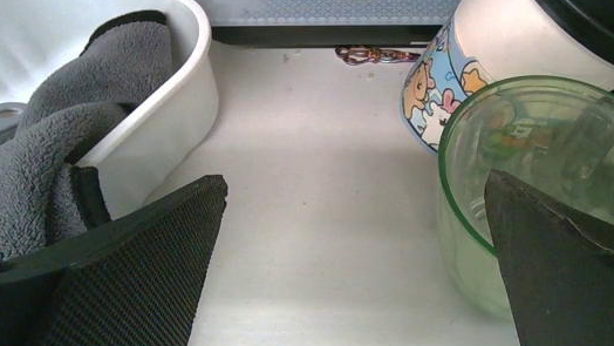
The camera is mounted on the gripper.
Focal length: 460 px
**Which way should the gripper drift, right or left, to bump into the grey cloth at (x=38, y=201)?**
left

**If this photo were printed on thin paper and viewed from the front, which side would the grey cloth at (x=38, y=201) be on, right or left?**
left

